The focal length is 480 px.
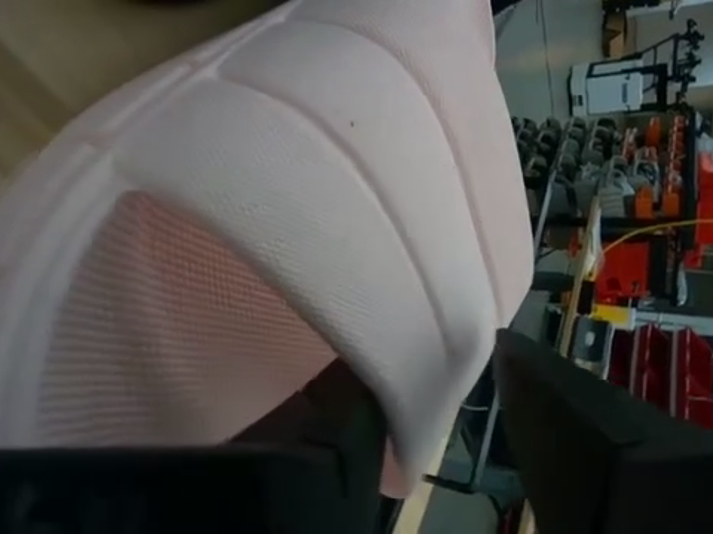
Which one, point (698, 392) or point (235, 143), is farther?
point (698, 392)

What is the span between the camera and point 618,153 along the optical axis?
273.2cm

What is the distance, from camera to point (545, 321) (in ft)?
9.07

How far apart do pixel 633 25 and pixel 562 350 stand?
461.1 centimetres

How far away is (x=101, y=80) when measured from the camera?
25.5cm

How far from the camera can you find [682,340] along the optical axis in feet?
14.56

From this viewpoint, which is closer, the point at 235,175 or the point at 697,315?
the point at 235,175

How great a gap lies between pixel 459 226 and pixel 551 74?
5000 millimetres

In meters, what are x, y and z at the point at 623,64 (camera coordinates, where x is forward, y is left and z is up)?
(4.899, -2.852, 2.170)

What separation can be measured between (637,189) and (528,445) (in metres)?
2.87

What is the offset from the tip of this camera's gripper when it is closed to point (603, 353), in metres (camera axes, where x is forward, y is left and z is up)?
(1.736, -0.974, -0.329)

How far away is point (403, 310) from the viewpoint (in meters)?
0.10

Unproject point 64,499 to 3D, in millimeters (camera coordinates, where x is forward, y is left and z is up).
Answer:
(37, 22, -17)

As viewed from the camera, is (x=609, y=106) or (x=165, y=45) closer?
(x=165, y=45)

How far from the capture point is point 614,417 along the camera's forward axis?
0.06 meters

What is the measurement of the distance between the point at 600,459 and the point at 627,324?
2.58 m

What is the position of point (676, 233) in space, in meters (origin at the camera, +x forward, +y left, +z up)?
(2.386, -1.688, 0.177)

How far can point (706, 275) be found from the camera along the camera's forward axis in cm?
427.1

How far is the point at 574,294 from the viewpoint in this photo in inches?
81.92

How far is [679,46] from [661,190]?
10.413ft

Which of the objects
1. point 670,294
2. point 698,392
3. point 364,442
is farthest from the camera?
point 698,392

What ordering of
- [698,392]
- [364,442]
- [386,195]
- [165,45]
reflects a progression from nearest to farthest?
[364,442]
[386,195]
[165,45]
[698,392]

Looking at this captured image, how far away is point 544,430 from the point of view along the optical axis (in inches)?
2.97

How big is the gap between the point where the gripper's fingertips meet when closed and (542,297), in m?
2.88

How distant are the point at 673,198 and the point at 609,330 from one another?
998mm

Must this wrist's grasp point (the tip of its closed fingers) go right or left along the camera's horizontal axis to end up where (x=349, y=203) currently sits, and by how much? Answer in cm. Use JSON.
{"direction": "left", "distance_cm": 2.1}

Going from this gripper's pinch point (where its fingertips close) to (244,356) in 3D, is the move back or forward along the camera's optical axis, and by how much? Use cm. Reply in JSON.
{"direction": "forward", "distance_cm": 3.0}
